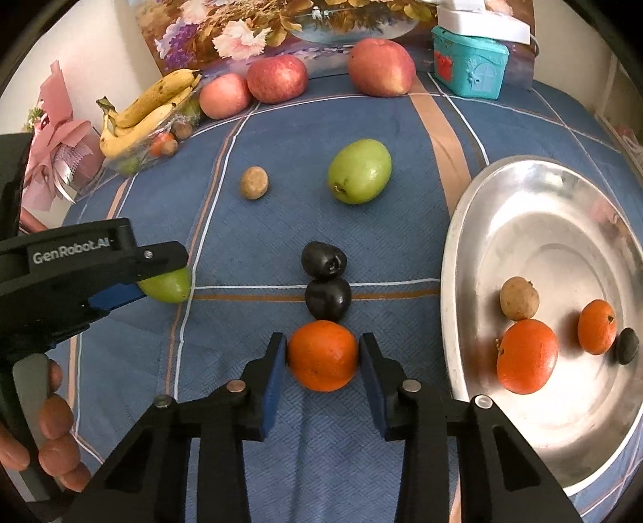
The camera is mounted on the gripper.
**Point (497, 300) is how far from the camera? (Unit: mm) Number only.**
117

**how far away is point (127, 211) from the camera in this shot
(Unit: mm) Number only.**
242

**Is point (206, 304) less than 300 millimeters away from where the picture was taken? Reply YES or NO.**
YES

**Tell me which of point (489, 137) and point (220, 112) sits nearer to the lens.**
point (489, 137)

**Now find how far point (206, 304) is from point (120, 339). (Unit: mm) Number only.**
115

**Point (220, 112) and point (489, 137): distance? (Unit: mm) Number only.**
305

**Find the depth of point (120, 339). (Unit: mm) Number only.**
171

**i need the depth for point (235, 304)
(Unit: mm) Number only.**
156

